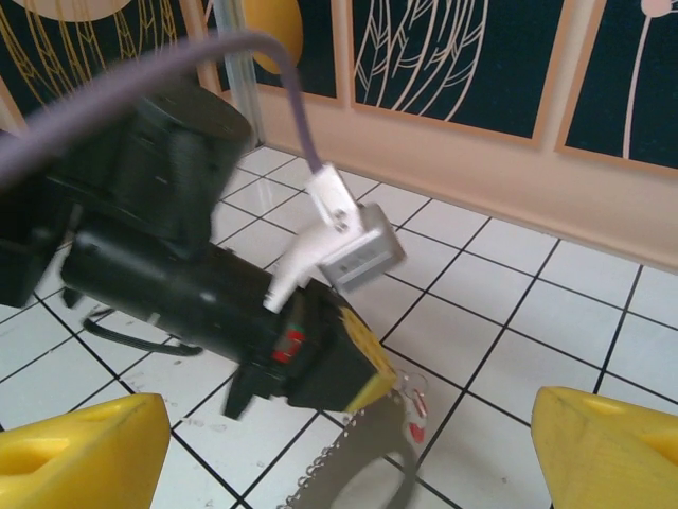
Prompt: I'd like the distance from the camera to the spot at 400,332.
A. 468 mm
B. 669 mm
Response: A

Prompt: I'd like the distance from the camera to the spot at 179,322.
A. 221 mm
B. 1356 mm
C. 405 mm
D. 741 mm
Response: A

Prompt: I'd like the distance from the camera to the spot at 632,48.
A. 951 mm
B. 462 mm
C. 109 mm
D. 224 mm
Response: B

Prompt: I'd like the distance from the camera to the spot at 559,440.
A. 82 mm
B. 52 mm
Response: A

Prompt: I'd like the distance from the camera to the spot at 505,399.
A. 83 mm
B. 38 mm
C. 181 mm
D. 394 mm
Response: D

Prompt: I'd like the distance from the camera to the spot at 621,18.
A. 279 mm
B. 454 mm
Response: B

